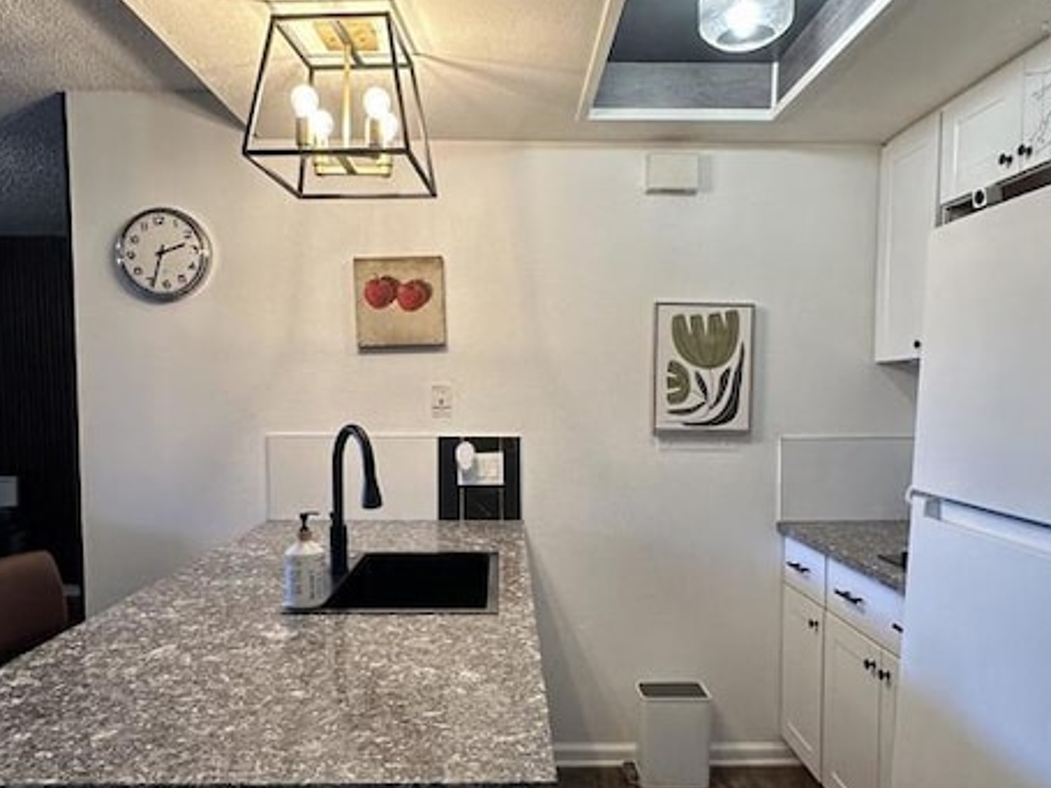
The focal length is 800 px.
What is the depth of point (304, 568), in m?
1.674
